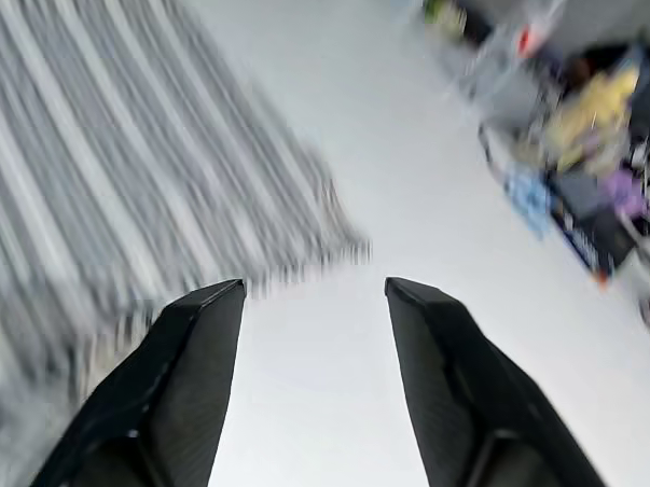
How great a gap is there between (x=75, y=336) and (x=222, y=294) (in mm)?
136

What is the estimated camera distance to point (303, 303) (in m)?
0.240

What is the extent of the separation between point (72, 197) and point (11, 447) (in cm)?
13.6

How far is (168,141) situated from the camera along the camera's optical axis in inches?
9.96

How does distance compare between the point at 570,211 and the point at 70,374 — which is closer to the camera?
the point at 70,374

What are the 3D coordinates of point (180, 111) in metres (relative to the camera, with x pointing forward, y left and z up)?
(0.273, 0.118, 0.107)

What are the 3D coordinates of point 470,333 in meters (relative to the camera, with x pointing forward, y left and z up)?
(0.066, -0.030, -0.018)

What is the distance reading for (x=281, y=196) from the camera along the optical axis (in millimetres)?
283

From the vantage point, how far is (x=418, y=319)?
0.244 ft

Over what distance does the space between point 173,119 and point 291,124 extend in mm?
114

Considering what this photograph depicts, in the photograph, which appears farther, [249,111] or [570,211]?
[570,211]

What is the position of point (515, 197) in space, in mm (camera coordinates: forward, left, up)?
(532, -302, 72)

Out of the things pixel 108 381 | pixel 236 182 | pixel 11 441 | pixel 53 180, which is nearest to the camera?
pixel 108 381

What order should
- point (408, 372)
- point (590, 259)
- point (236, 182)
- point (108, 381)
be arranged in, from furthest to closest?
point (590, 259) > point (236, 182) > point (408, 372) > point (108, 381)

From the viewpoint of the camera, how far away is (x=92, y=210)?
20.0cm

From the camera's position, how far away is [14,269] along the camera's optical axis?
168 millimetres

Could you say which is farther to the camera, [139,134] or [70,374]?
[139,134]

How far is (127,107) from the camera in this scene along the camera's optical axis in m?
0.250

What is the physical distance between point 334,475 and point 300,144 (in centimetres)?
27.6

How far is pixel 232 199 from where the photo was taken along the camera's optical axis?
0.255 meters

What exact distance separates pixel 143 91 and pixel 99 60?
0.129 feet

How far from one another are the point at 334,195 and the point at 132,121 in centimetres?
17.3

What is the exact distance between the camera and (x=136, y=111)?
9.93 inches
